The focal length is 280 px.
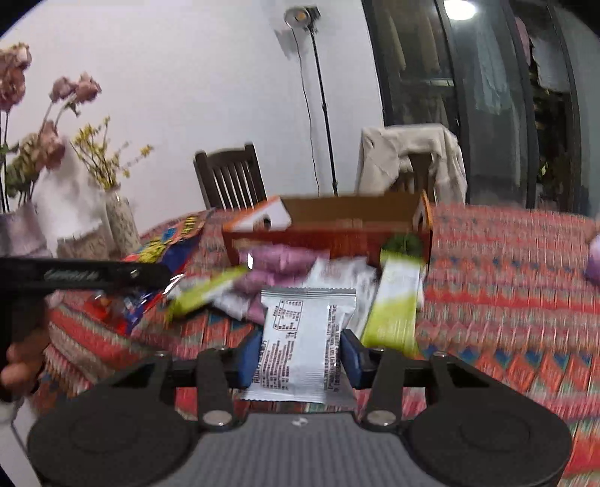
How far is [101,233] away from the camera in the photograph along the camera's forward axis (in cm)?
56.9

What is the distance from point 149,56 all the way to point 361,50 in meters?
1.457

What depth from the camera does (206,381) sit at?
72 millimetres

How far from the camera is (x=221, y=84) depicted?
3.419 feet

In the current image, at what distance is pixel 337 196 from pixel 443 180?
2.758 feet

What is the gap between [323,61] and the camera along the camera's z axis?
1519 mm

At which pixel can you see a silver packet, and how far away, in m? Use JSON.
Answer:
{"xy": [300, 337], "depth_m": 0.131}

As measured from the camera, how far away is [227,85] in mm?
1078

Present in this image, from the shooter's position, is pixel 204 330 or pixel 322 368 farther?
pixel 204 330

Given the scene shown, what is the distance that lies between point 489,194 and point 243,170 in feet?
6.393

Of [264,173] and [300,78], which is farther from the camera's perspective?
[300,78]

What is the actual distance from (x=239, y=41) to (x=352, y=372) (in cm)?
164.0

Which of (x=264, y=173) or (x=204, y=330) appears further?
(x=264, y=173)

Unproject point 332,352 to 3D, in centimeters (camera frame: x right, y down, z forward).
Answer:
(1.5, 3.9, 12.7)

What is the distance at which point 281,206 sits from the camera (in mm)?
619

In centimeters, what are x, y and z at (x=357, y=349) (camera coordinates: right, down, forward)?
(2.3, 3.2, 10.9)

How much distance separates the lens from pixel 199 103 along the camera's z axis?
3.125ft

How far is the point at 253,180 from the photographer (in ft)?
4.245
